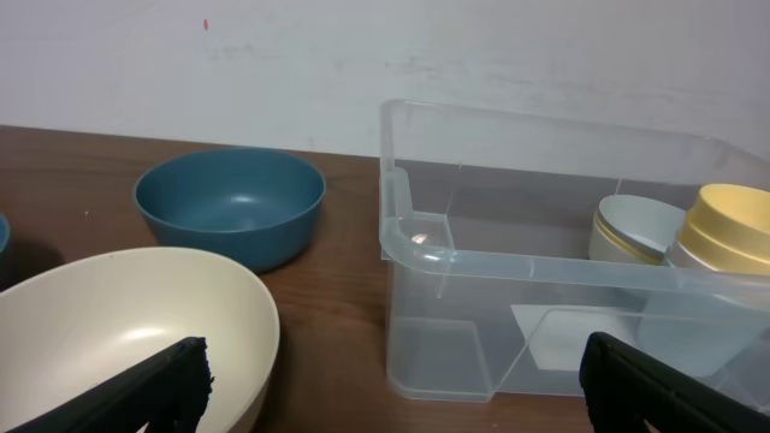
Query: After spinning the image a half circle, would the dark blue round bowl at x=229, y=200 lie left or right of centre?
Result: right
Query: Would you be wrong to say the dark blue round bowl at x=229, y=200 is in neither the centre nor the left of the picture?
Result: yes
